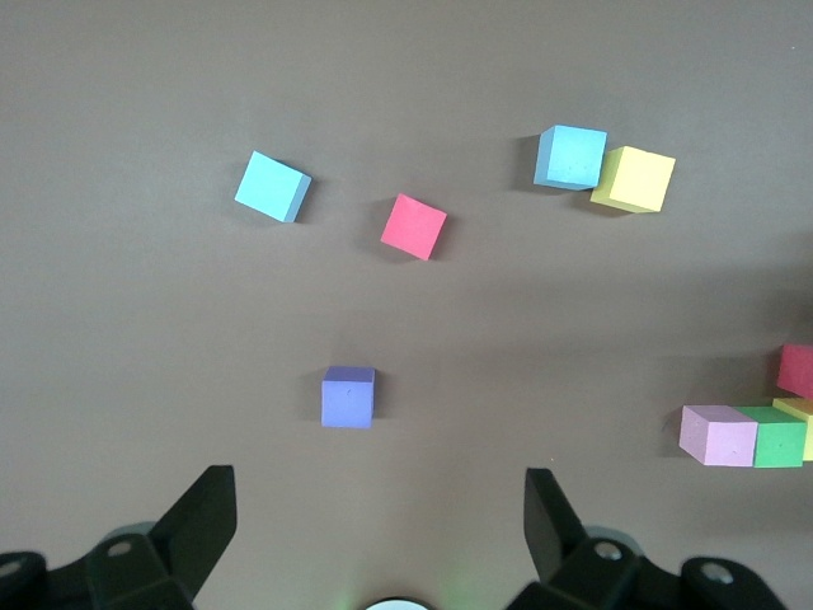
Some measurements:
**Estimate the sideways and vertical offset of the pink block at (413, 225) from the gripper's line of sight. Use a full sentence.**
You point straight at the pink block at (413, 225) after moving 1.3 centimetres right and 12.3 centimetres up.

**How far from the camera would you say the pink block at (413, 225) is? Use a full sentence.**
The distance from the camera to the pink block at (413, 225) is 56.2 centimetres.

